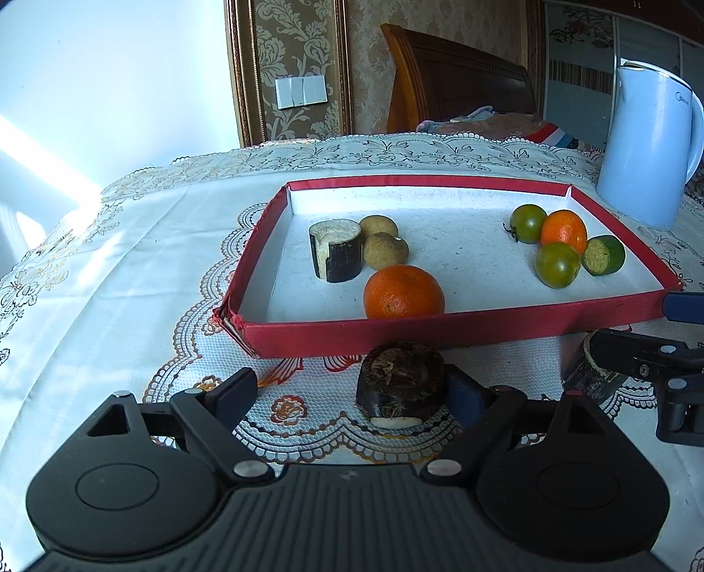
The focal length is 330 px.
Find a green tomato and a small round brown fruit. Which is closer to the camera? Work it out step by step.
Green tomato: at (558, 265), depth: about 19.1 cm
Small round brown fruit: at (385, 251), depth: about 21.7 cm
Depths: 19.1 < 21.7
Answer: green tomato
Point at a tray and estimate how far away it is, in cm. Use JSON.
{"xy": [277, 310], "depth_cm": 20.1}
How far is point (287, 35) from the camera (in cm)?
68.6
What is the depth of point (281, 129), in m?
0.827
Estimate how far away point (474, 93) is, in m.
1.335
